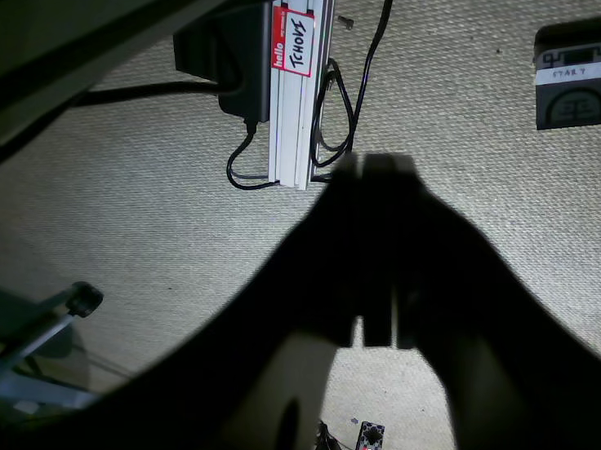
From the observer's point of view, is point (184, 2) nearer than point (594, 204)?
Yes

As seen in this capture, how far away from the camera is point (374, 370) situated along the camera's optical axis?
1.105 m

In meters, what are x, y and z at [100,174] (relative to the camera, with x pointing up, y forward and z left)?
(0.093, 0.883, 0.349)

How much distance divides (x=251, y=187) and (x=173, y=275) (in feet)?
1.152

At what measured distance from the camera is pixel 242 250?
900mm

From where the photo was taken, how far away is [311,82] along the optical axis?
0.549 m

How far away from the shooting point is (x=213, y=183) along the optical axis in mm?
806

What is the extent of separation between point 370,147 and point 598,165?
0.320 metres

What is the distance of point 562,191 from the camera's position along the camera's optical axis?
588 millimetres

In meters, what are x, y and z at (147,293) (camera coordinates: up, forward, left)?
(-0.153, 1.105, 0.336)

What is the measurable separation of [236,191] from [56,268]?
587mm

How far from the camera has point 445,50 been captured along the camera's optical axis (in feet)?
1.712

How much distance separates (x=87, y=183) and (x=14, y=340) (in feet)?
2.343

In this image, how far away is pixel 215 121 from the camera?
714 millimetres

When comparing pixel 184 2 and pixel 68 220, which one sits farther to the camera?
pixel 68 220

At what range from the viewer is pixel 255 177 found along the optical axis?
2.497 ft

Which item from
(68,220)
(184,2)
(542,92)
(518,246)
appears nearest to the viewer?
(184,2)

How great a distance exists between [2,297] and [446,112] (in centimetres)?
123.5

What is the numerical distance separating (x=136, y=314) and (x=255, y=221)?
20.51 inches

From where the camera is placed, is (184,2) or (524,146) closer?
(184,2)

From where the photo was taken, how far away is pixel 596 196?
575 mm

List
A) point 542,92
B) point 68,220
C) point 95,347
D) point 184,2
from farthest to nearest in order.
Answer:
1. point 95,347
2. point 68,220
3. point 542,92
4. point 184,2

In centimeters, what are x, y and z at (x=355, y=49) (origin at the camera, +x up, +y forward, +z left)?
(22.4, 56.0, -7.1)
